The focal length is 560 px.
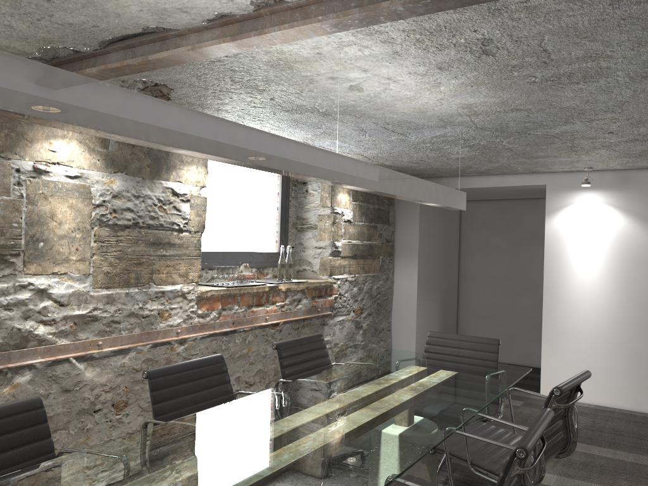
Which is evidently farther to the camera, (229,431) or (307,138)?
(307,138)

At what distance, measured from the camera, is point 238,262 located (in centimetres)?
455

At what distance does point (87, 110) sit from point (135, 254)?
2.10 metres

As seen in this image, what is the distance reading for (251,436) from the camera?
1957 mm

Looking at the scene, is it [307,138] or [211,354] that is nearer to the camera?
[211,354]

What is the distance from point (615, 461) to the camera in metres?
3.75

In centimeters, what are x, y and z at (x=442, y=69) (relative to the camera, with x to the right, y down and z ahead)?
(51, -74, 240)

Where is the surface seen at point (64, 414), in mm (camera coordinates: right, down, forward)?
(-1326, 876, 2872)

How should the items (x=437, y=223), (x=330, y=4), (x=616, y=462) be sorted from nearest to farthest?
(x=330, y=4) → (x=616, y=462) → (x=437, y=223)

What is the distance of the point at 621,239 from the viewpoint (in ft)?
16.6

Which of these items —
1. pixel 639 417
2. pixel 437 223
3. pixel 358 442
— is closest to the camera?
pixel 358 442

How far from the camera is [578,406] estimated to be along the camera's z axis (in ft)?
16.6

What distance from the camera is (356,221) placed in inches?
216

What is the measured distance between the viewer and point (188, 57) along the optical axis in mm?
2062

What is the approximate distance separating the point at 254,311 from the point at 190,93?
1.79 m

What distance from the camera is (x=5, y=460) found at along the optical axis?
176 centimetres

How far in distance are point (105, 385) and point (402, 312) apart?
3.70 m

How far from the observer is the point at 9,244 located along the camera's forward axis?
261 cm

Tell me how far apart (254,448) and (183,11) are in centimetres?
147

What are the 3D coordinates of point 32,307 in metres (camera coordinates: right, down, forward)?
(-1.41, 0.31, 2.71)

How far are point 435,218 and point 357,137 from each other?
2.79 metres

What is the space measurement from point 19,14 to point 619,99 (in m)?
2.64
